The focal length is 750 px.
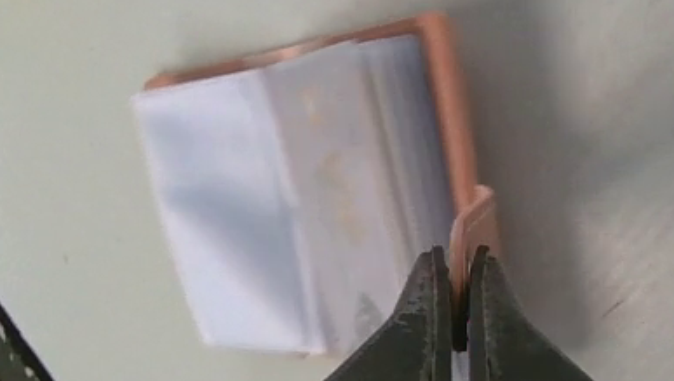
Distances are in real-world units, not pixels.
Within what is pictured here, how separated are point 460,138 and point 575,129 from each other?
31mm

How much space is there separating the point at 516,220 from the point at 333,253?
57 mm

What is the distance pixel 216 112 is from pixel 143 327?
0.14m

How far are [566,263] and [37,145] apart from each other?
27.6 centimetres

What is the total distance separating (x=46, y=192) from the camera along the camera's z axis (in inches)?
15.10

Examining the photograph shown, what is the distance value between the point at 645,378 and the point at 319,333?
0.337ft

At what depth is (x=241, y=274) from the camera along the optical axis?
10.38 inches

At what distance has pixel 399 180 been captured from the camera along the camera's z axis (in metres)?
0.20

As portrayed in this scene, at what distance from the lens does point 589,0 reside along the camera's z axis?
0.17 m

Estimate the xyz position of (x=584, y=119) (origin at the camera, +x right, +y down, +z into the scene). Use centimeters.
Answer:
(6.0, -1.7, 17.5)

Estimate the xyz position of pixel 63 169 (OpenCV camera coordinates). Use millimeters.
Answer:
(-121, -10, 367)

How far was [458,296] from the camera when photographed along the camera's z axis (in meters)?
0.12

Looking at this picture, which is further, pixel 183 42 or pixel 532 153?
pixel 183 42

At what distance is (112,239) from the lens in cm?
35.2

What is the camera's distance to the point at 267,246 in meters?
0.25

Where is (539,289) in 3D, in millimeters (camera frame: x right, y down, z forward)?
(55, 27, 198)

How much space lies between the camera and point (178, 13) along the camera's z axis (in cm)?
27.6

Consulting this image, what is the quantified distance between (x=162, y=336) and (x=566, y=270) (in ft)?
0.68

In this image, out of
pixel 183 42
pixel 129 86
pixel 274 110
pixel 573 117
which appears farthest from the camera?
pixel 129 86

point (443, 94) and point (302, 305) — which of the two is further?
point (302, 305)

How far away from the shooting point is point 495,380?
8.4 cm

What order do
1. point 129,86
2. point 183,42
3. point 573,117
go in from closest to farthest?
point 573,117 < point 183,42 < point 129,86

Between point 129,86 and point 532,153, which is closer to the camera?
point 532,153
